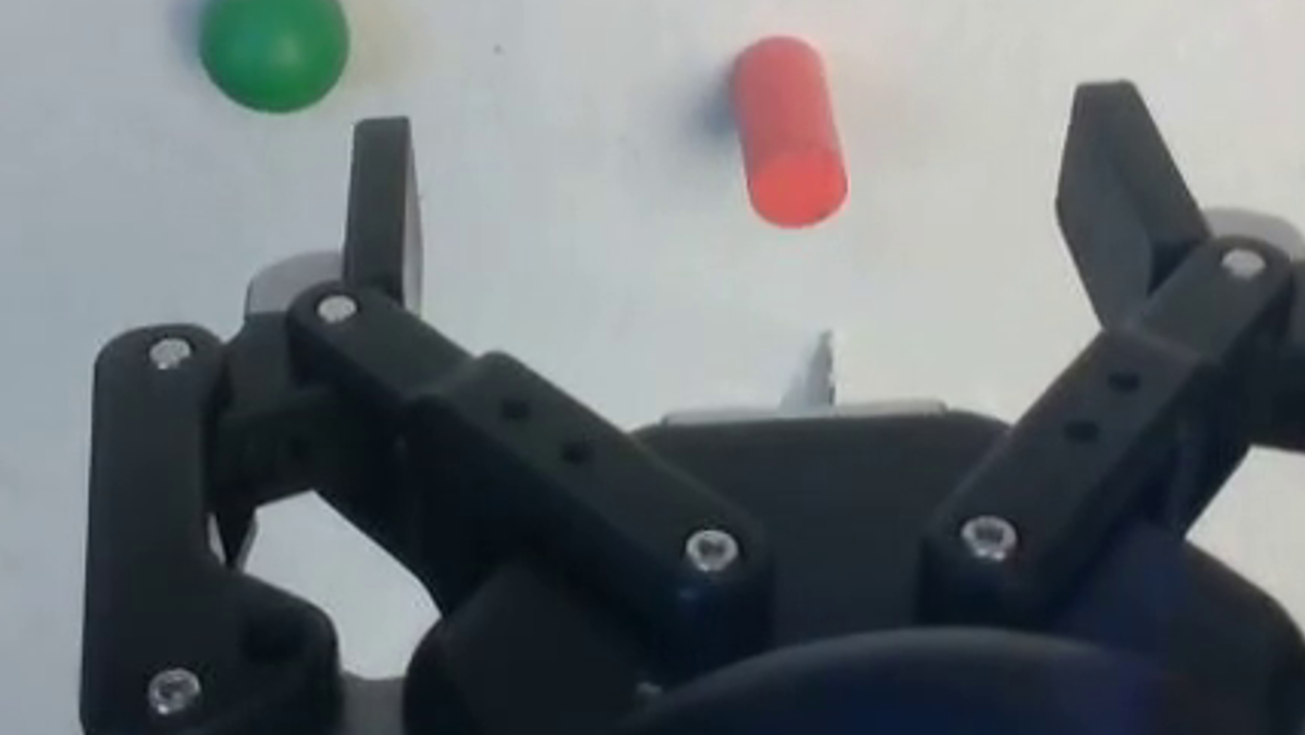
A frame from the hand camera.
[request] If someone looks at a mirrored copy of this photo, which side, left or right, should they search for the green ball?
[reply] Right.
[request] Would moving the cylinder seen at <785, 132> leftward in the camera view bring it horizontally closer to the green ball?
[reply] Yes.
